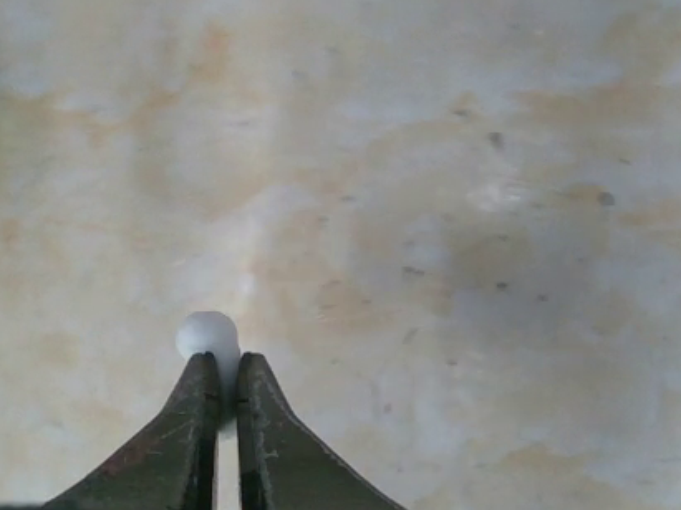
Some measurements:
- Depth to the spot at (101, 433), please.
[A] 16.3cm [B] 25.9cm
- B
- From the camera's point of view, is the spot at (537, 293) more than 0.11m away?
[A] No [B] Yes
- B
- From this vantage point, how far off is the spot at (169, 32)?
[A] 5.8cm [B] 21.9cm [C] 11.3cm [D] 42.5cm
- B
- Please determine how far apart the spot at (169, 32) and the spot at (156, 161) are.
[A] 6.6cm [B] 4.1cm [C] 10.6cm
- B
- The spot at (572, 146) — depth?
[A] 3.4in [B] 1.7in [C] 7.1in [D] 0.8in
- C
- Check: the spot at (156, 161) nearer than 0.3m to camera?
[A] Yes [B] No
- A
